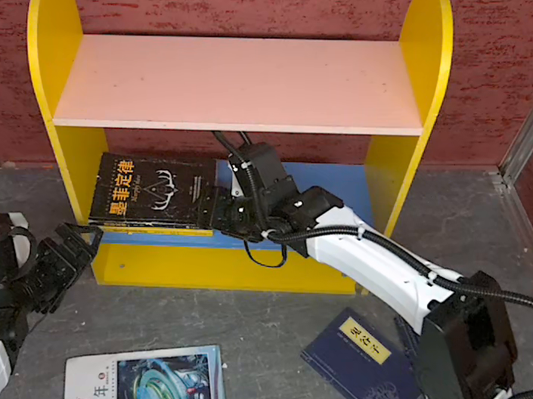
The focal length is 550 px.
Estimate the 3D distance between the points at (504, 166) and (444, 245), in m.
0.313
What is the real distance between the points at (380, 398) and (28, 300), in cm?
57.9
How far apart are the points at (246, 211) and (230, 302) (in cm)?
29.4
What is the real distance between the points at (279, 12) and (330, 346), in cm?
60.7
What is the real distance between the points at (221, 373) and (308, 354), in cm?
15.2
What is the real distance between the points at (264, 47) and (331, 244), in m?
0.368
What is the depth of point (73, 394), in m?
0.902
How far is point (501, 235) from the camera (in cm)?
114.2
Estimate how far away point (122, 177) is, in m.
0.977
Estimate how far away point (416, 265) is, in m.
0.585
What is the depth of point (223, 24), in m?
1.007
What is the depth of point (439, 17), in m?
0.668
